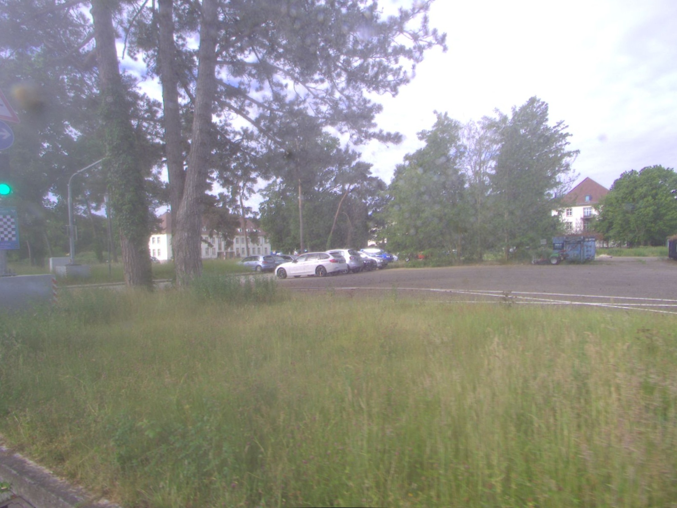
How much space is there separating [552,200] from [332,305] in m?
24.7

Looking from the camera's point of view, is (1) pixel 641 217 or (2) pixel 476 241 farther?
(1) pixel 641 217

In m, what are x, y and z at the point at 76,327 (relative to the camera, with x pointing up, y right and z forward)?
(-1.15, -4.30, 6.78)

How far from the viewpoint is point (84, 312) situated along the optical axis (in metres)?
7.33

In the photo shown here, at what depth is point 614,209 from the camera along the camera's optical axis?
66388mm

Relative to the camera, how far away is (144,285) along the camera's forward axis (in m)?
11.2

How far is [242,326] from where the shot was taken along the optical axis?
6.50 metres

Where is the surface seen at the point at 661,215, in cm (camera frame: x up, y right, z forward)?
(595, 5179, 6688)

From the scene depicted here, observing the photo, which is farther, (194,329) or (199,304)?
(199,304)

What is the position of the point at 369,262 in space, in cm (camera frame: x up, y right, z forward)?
(-55, 212, 2852)

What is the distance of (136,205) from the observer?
11.2 meters

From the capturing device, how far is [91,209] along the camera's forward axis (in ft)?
233

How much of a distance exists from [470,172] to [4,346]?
25820 millimetres

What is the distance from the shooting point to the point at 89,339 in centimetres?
587

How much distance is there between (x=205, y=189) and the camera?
39.3ft

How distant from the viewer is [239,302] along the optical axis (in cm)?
866

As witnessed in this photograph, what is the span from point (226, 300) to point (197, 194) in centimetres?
428

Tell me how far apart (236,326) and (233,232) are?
33.2 meters

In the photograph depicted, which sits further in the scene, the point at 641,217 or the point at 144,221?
the point at 641,217

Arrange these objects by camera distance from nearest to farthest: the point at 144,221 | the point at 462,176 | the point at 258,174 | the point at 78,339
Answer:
1. the point at 78,339
2. the point at 144,221
3. the point at 258,174
4. the point at 462,176

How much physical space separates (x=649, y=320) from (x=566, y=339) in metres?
1.44

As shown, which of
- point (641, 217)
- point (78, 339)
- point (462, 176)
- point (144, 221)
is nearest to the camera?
point (78, 339)

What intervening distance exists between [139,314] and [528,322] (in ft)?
22.1
